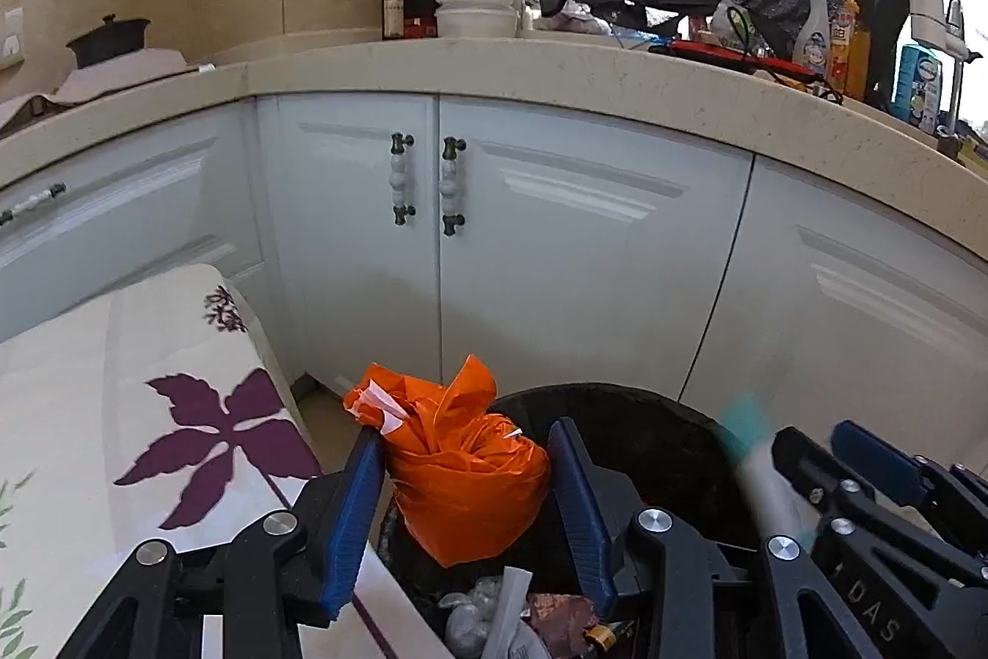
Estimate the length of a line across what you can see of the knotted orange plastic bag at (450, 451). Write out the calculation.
Real span ≈ 3.4 cm
Edges: (393, 481), (511, 421)
Span in pixels = √((511 − 393)² + (481 − 421)²) = 132 px
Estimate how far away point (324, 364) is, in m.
0.914
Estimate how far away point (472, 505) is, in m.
0.100
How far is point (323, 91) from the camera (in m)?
0.548
